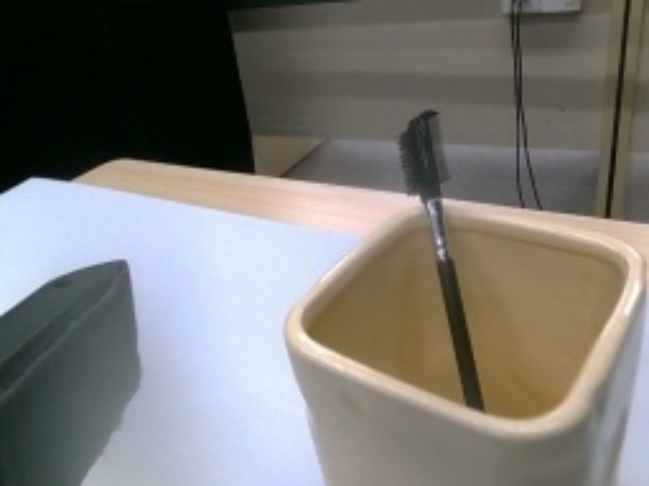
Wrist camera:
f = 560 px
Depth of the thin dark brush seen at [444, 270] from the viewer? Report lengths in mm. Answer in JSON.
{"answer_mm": 185}
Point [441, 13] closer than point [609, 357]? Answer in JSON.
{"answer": false}
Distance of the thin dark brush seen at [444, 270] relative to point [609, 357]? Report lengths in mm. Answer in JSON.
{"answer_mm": 70}
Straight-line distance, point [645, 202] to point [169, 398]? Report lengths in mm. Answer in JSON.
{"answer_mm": 1464}
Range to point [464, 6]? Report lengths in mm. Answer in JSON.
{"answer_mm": 1306}
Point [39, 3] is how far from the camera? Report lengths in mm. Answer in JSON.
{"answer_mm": 1361}
